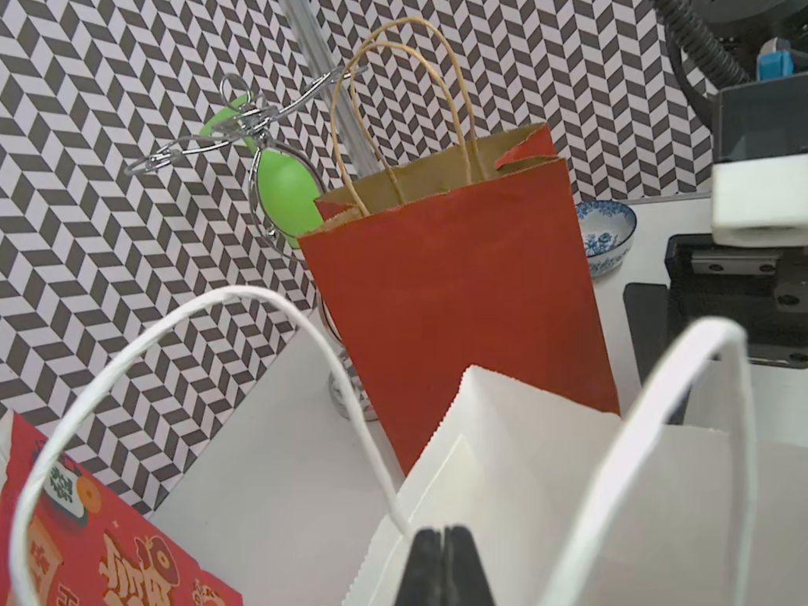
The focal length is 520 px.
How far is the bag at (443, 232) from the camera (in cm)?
37.5
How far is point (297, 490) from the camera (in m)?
0.548
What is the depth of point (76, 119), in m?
0.564
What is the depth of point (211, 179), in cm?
71.1
